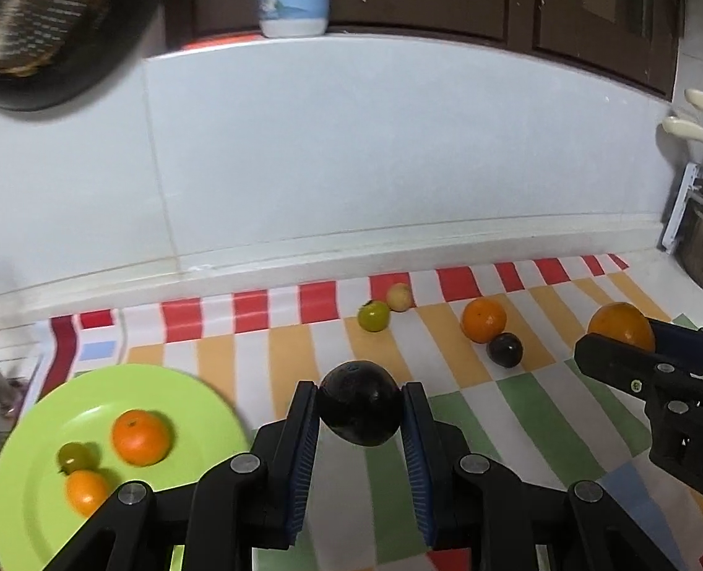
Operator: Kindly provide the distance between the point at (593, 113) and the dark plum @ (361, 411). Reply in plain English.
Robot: 45.3 cm
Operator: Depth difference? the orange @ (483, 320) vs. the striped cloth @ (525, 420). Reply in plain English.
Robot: Around 5.8 cm, I think.
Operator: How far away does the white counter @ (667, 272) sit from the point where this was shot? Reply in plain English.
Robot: Its depth is about 44.2 cm.
